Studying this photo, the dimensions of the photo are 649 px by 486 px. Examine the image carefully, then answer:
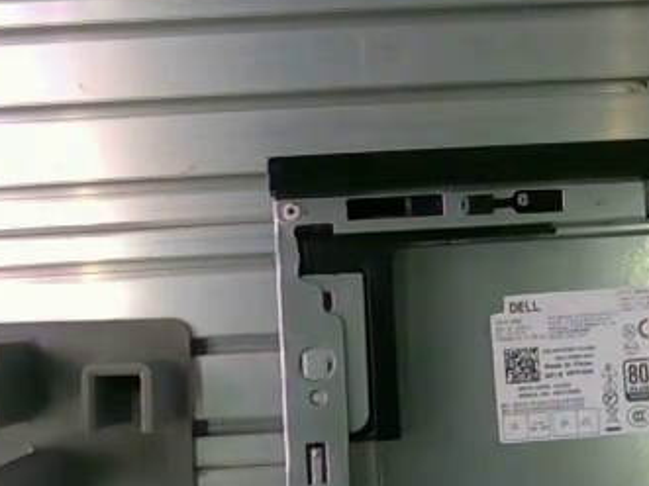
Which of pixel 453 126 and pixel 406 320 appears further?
pixel 453 126

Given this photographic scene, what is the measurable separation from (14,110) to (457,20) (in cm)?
22.4

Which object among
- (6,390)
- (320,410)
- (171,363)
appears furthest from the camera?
(171,363)

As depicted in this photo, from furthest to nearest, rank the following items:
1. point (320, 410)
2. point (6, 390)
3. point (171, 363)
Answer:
point (171, 363)
point (6, 390)
point (320, 410)

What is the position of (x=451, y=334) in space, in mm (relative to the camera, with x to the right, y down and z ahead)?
(37, 26, 220)

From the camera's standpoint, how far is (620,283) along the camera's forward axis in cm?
22.1

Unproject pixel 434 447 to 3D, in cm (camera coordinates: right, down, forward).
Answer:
(3.1, 5.9, 21.7)

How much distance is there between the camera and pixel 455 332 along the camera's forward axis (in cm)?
22.0

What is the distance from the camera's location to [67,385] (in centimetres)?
37.1

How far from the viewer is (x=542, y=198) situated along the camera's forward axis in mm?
214

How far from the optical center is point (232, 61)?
39.2 centimetres

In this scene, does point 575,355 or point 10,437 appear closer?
point 575,355

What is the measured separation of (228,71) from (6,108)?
111mm

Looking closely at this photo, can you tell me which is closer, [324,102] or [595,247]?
[595,247]

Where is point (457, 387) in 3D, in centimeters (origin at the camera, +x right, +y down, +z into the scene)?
(3.8, 4.1, 21.9)

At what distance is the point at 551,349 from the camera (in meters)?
0.220

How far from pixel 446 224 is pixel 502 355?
42mm

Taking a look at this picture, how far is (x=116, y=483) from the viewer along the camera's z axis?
0.366 meters

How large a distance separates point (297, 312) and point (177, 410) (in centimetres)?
18.4

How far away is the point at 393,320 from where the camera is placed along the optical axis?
0.687 ft

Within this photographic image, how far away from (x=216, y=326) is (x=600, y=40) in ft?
0.786

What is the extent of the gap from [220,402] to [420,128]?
0.167m

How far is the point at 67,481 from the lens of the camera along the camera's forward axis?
36.6 cm
